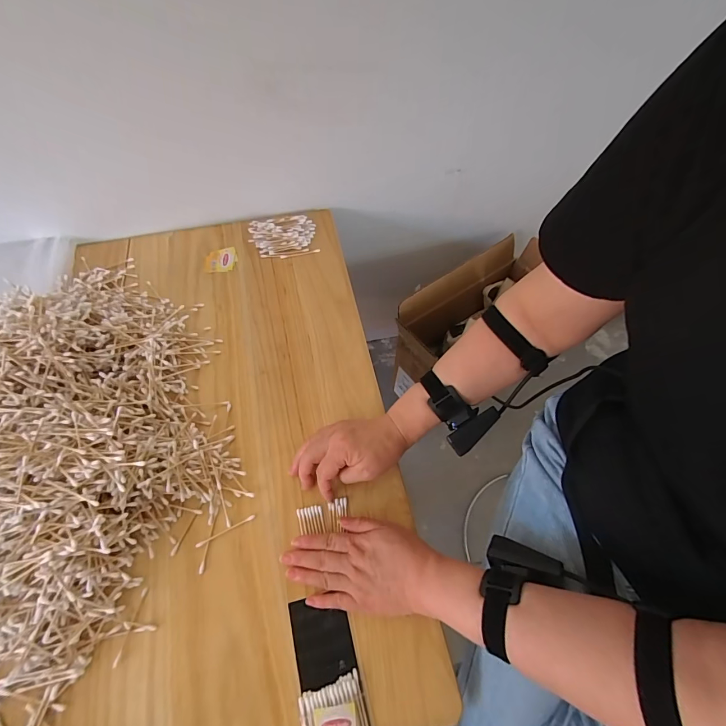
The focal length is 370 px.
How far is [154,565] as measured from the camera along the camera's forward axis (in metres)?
0.414

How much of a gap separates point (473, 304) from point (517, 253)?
15.4 cm

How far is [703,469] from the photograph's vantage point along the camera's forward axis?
1.007ft

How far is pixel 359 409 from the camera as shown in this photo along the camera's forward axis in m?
0.505

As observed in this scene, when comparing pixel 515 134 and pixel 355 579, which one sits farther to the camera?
pixel 515 134

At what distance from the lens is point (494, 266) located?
87.0 centimetres

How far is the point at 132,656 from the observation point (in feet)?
1.240

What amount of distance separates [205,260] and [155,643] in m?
0.539

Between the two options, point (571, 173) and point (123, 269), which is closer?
point (123, 269)

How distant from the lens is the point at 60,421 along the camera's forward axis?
16.53 inches

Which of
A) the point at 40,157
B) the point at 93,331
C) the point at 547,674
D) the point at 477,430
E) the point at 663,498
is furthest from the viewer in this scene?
the point at 40,157

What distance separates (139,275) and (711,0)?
990 millimetres

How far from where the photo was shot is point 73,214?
0.696 meters

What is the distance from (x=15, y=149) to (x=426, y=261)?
0.787 meters

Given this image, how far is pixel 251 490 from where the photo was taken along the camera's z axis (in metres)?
0.456

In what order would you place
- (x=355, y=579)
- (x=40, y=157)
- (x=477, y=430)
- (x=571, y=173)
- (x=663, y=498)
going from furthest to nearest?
(x=571, y=173)
(x=40, y=157)
(x=477, y=430)
(x=355, y=579)
(x=663, y=498)

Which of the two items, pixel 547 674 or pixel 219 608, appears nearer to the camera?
pixel 547 674

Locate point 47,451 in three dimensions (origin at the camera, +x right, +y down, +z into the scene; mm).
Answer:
(-338, 95, 397)

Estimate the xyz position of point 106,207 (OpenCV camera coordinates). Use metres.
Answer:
(-0.473, -0.286, 0.681)

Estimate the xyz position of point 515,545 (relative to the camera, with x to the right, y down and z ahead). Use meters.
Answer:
(0.157, 0.187, 0.379)

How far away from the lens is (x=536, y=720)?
0.334 m

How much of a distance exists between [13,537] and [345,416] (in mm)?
363

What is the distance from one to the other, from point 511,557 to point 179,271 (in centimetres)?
63.4
